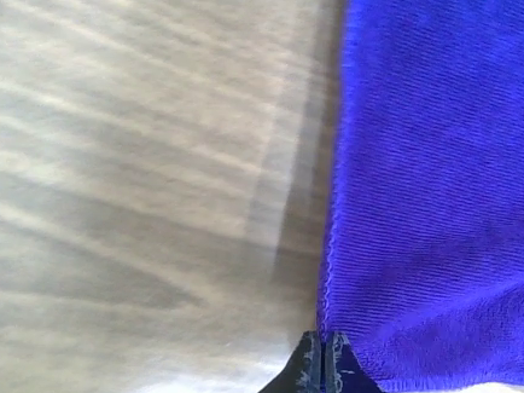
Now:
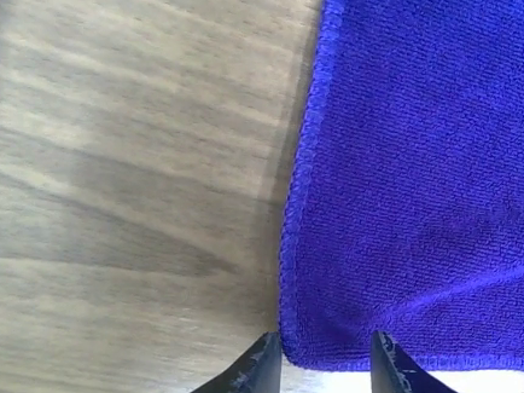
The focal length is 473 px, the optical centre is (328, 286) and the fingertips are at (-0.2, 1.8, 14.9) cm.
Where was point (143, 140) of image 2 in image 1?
[113, 180]
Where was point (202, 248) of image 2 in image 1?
[170, 282]
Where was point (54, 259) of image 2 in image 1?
[23, 290]
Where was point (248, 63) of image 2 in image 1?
[219, 110]
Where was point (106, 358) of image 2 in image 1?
[70, 387]
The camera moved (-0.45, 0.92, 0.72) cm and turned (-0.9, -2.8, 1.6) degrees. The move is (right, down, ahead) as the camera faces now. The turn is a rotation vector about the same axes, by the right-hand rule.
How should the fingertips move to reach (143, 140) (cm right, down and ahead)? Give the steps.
In image 1: (113, 180)
Lens distortion: small
With the camera's turn undone = (113, 180) rotated by (0.9, 2.8, -1.6) degrees = (137, 180)
Parallax in y = 180 - 140 = 40 px
Pixels from centre = 180 - 286 = -106 px
Depth = (focal length * move down - pixels from centre * move ahead) / parallax = (473 * 0.92 - (-106) * 0.72) / 40 = (435.16 - (-76.32)) / 40 = 511.48 / 40 = 12.8 cm
Right of the camera = (x - centre x) * depth / focal length = (143 - 328) * 12.8 / 473 = -5.0 cm
Down from the camera = (y - centre y) * depth / focal length = (140 - 286) * 12.8 / 473 = -4.0 cm
Offset = (right, down, depth) - fingertips = (-5.0, -4.0, 12.8) - (-0.2, 1.8, 14.9) = (-4.8, -5.8, -2.1) cm
Between the fingers? no
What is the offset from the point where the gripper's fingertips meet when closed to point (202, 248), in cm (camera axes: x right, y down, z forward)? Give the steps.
In image 1: (170, 282)
Lens distortion: small
With the camera's turn undone = (170, 282) rotated by (0.9, 2.8, -1.6) degrees = (195, 279)
Parallax in y = 279 - 248 = 31 px
Pixels from centre = 279 - 286 = -7 px
Depth = (focal length * move down - pixels from centre * move ahead) / parallax = (473 * 0.92 - (-7) * 0.72) / 31 = (435.16 - (-5.04)) / 31 = 440.2 / 31 = 14.2 cm
Right of the camera = (x - centre x) * depth / focal length = (202 - 328) * 14.2 / 473 = -3.8 cm
Down from the camera = (y - centre y) * depth / focal length = (248 - 286) * 14.2 / 473 = -1.1 cm
Offset = (right, down, depth) - fingertips = (-3.8, -1.1, 14.2) - (-0.2, 1.8, 14.9) = (-3.6, -2.9, -0.7) cm
Between the fingers? no
